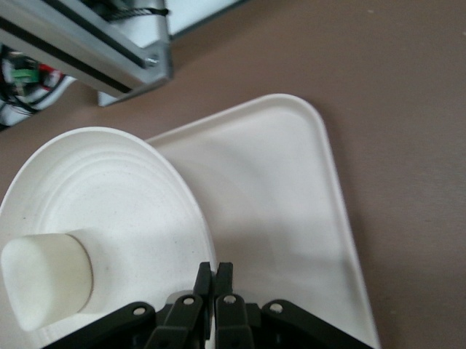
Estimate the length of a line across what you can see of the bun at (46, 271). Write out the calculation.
Real size ≈ 5.3 cm
Endpoints: (34, 235), (62, 318)
Apparent size = √((62 - 34)² + (318 - 235)²) = 88 px
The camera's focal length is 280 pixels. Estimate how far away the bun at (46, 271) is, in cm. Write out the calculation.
Distance = focal length · real size / apparent size = 280 · 5.3 / 88 = 16.9 cm
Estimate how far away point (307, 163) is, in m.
0.19
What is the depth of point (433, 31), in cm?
17.0
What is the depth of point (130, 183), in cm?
17.8
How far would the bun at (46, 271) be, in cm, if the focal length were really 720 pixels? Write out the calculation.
Distance = focal length · real size / apparent size = 720 · 5.3 / 88 = 43.4 cm
